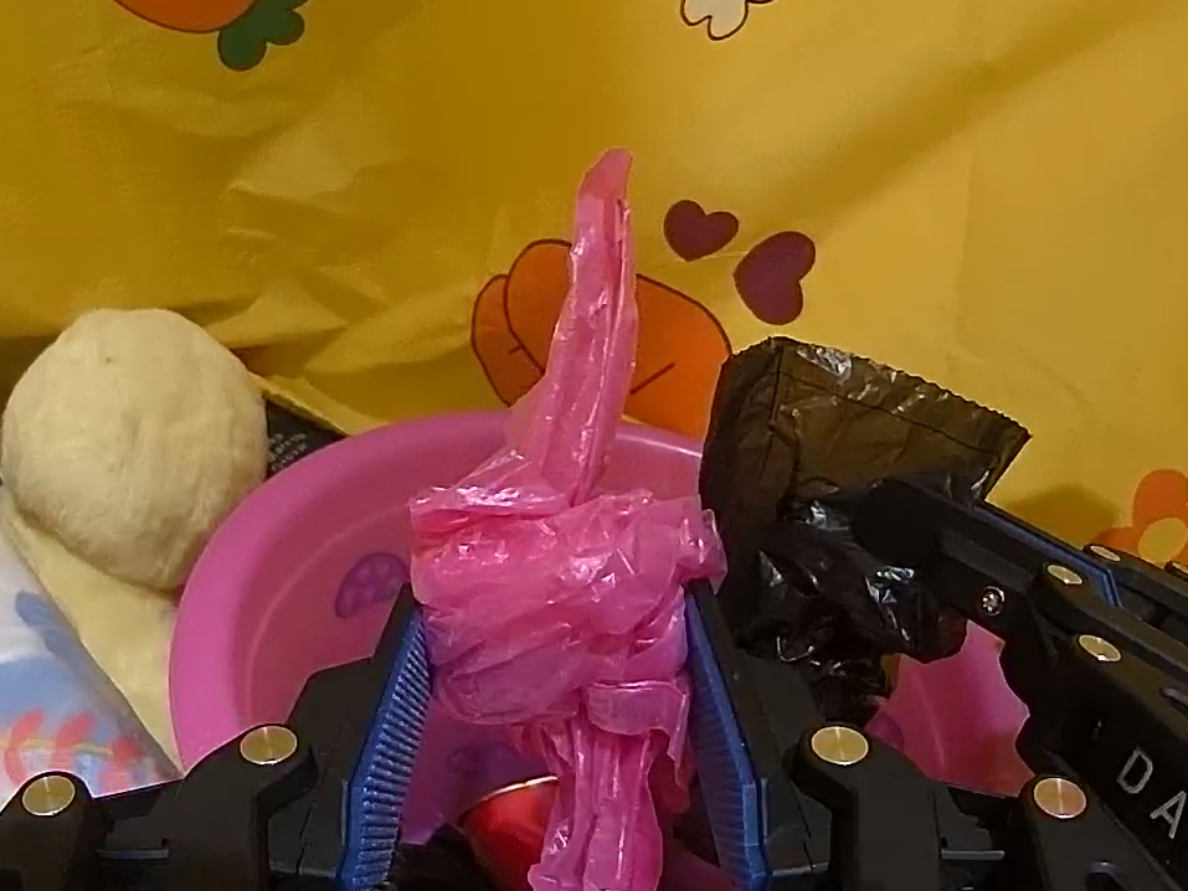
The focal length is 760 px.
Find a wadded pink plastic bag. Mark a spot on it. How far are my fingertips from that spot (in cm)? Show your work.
Where the fingertips would meet: at (555, 617), depth ≈ 13.1 cm
Wadded pink plastic bag: at (569, 586), depth ≈ 10.2 cm
Forward = object depth − fingertip depth = 10.2 − 13.1 = -2.9 cm
Right of the fingertips ≈ 0.2 cm
Down from the fingertips ≈ -1.2 cm
Total distance = √(forward² + right² + down²) = √((-2.9)² + 0.2² + (-1.2)²) = 3.1 cm
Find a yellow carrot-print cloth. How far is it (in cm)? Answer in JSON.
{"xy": [569, 3], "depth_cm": 37.3}
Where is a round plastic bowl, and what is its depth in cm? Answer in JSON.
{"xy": [271, 573], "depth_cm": 20.2}
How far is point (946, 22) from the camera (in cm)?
27.6
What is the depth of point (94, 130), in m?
0.340
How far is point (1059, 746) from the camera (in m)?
0.081
